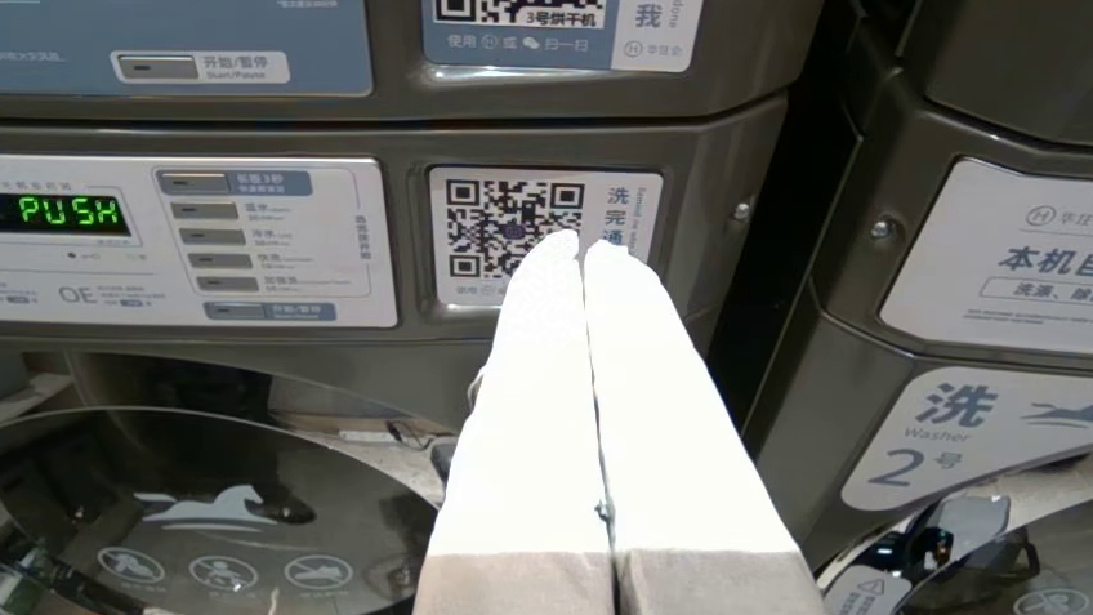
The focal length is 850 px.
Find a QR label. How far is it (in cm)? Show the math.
Location: (499, 206)
Edges: (433, 235), (651, 235)
Apparent size = 651 − 433 = 218 px
Actual size ≈ 9.8 cm
Distance = focal length × actual size ÷ apparent size = 850 × 9.8 ÷ 218 = 38.2 cm
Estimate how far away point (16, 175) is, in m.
0.351
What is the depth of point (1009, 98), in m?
0.329
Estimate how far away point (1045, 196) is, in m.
0.352
